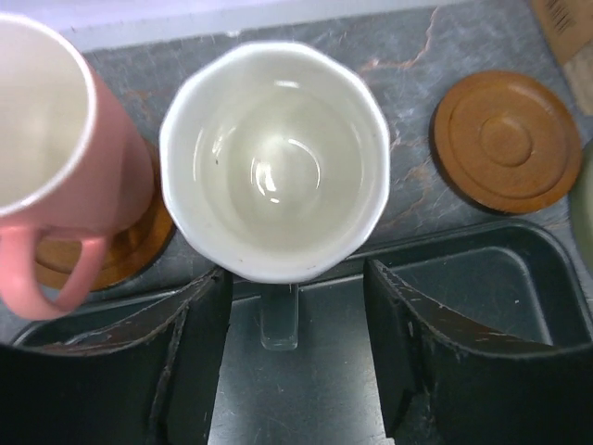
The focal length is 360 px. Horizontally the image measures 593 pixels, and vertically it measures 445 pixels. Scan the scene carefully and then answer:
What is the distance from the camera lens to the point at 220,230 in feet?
0.43

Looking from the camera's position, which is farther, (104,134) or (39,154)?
(39,154)

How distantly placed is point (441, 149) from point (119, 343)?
238 millimetres

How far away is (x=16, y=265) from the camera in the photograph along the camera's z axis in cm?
13.3

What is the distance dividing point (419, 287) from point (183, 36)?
0.25m

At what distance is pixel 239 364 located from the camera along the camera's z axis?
0.732 feet

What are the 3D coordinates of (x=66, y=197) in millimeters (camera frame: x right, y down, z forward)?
(-90, -10, 137)

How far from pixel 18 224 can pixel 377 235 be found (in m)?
0.19

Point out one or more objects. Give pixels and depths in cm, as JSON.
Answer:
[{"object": "pink mug", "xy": [46, 139], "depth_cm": 20.6}, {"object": "black tray", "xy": [519, 278], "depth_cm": 24.6}, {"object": "wooden coaster", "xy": [130, 250], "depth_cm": 22.4}, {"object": "white mug", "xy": [273, 162], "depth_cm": 15.3}]

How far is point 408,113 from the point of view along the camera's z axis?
0.880ft

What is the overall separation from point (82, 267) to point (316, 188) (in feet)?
0.42

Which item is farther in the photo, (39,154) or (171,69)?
(171,69)

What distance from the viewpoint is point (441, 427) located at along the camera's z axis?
0.07 meters

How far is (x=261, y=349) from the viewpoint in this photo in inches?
8.63

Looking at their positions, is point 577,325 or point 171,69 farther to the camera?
point 171,69

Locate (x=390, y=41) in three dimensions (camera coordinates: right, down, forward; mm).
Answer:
(69, -142, 281)

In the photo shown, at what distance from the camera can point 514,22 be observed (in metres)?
0.29

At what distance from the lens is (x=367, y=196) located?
131 millimetres
